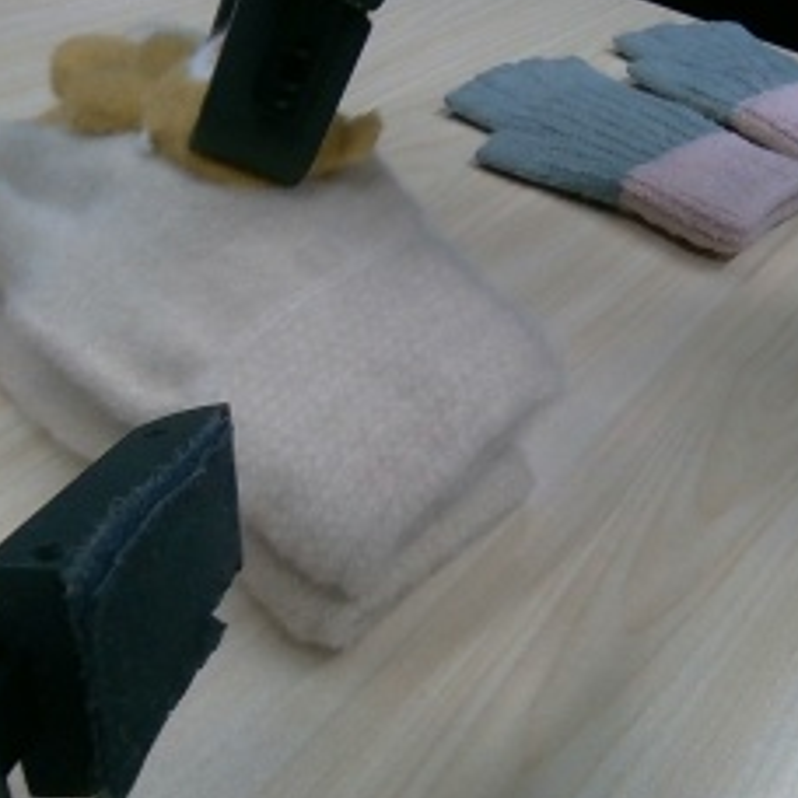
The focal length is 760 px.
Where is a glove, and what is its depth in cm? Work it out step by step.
Position in the image: (593, 141)
Edges: (462, 86), (792, 213)
Size in the image = √((792 − 462)² + (213 − 86)²) = 354 px
Physical size ≈ 15.8 cm
Depth = focal length × physical size / size in the image = 760 × 15.8 / 354 = 33.9 cm
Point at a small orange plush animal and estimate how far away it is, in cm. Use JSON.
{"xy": [131, 85], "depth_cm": 17.8}
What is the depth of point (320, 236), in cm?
16.4
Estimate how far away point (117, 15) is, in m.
0.392
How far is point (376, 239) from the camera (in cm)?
16.8
